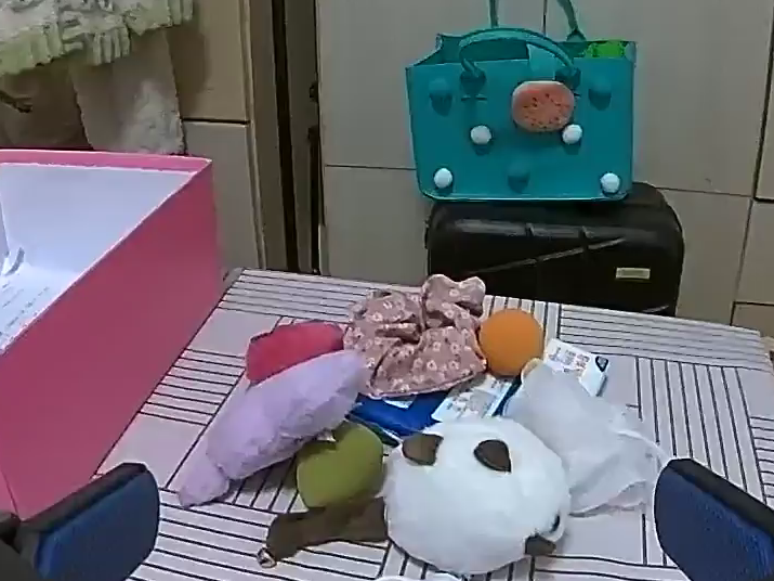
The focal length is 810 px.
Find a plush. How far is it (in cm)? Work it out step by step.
Location: (474, 494)
Opposite edges: (385, 508), (567, 483)
Size in pixels = sqrt((567 - 385)^2 + (508 - 483)^2) = 184 px
Real size: about 8.5 cm
Depth = focal length * real size / size in pixels = 810 * 8.5 / 184 = 37.4 cm
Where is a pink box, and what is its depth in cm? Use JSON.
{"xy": [24, 401], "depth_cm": 36.5}
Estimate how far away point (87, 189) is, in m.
0.581
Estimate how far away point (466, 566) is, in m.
0.359
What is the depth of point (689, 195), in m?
1.207
